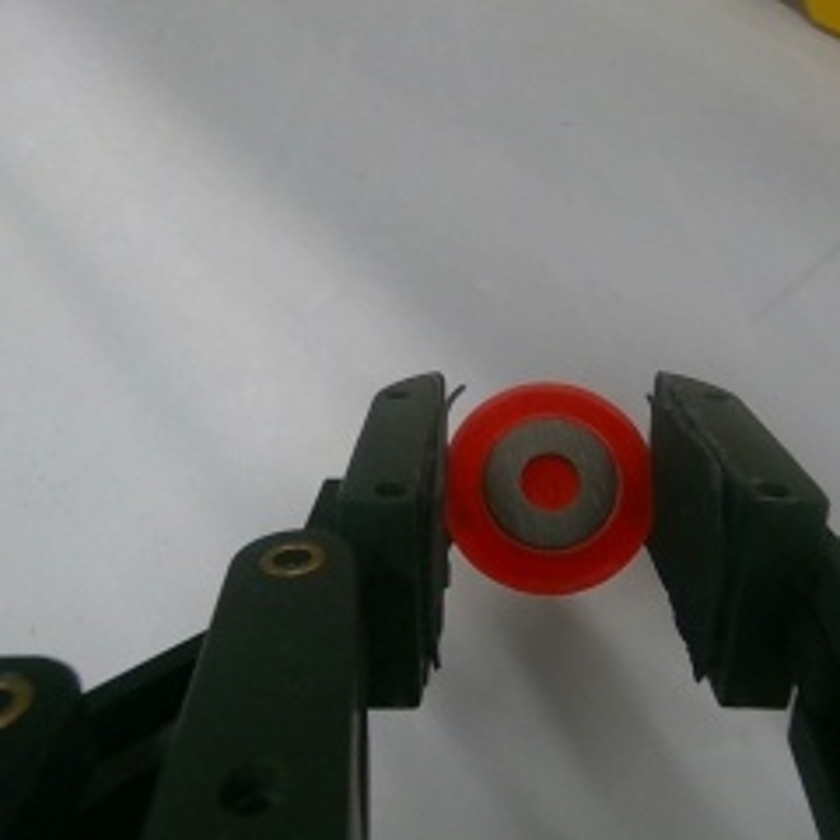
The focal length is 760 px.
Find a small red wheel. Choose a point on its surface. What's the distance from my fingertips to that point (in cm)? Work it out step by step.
Where the fingertips would meet: pixel (548, 478), depth ≈ 11.2 cm
Small red wheel: pixel (547, 516), depth ≈ 9.3 cm
Ahead = object depth - fingertip depth = 9.3 - 11.2 = -1.9 cm
Right of the fingertips ≈ -0.2 cm
Down from the fingertips ≈ 0.3 cm
Distance = √(ahead² + right² + down²) = √((-1.9)² + (-0.2)² + 0.3²) = 1.9 cm
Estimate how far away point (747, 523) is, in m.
0.073
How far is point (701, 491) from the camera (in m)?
0.082
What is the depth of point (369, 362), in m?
0.155
